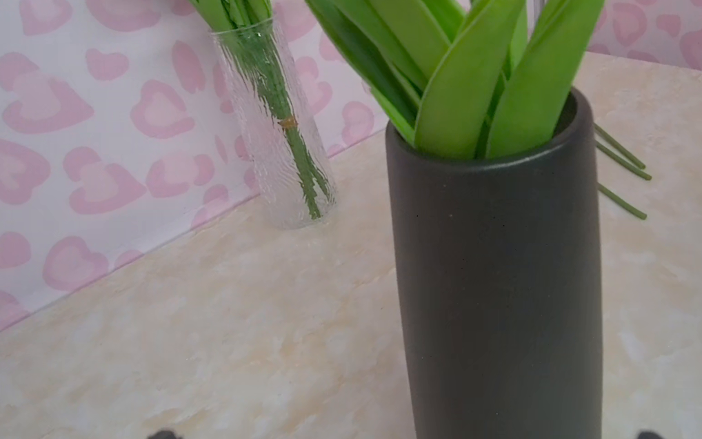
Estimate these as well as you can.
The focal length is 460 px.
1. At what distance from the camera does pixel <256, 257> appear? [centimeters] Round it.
~49 centimeters
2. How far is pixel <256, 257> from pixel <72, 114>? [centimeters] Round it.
~23 centimeters
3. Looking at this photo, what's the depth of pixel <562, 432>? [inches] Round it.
~7 inches
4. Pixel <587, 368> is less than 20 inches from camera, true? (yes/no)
yes
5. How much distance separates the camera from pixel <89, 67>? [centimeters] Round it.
~49 centimeters
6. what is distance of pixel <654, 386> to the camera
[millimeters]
~280 millimeters
